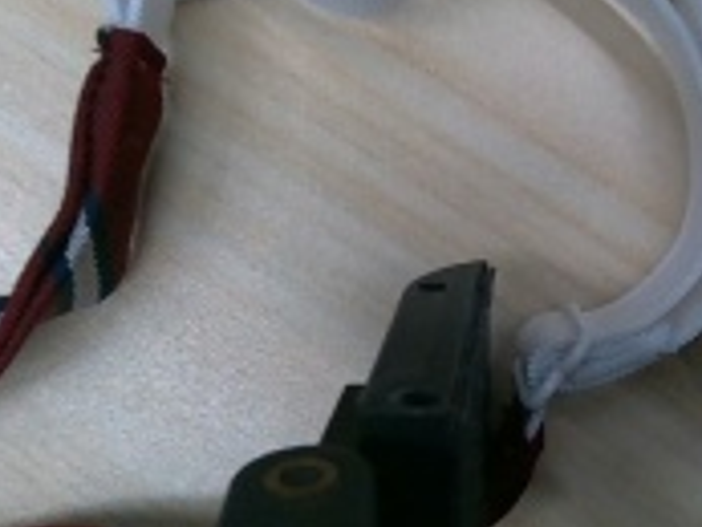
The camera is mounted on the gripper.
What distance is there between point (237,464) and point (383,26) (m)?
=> 0.057 metres
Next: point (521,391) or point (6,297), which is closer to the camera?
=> point (521,391)
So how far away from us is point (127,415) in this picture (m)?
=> 0.117 metres
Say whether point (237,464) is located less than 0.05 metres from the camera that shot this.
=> no
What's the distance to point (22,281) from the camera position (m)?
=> 0.110 metres
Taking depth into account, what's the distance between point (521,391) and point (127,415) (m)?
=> 0.054 metres
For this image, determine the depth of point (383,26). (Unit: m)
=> 0.108 metres
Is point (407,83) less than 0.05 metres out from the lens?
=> no
